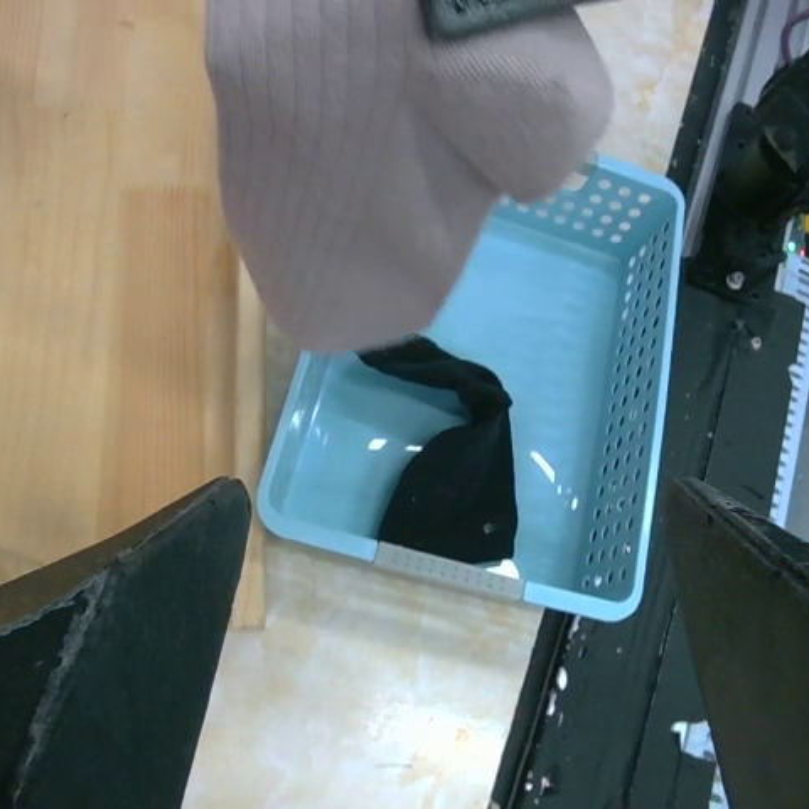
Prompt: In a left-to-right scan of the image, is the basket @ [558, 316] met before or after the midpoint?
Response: After.

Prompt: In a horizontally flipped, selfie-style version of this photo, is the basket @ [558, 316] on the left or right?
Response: Left.

